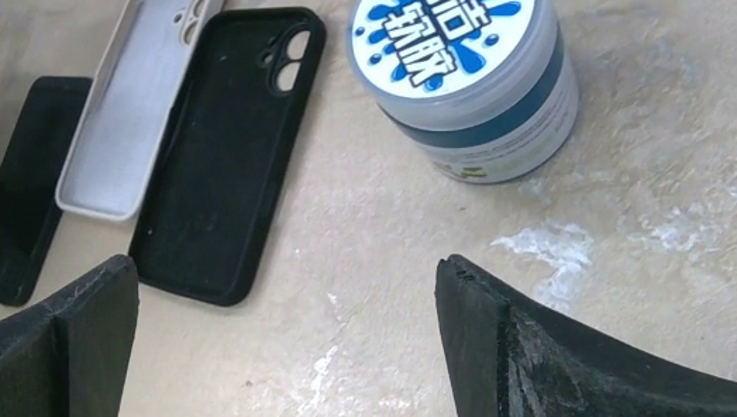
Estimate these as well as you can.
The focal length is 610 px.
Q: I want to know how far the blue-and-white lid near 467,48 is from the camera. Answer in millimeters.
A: 183mm
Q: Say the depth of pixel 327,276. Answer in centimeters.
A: 25.8cm
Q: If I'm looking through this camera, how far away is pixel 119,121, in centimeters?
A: 34.3cm
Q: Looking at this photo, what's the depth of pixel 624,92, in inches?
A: 9.1in
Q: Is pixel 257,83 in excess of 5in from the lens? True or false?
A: true
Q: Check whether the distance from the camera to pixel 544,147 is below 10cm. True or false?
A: false
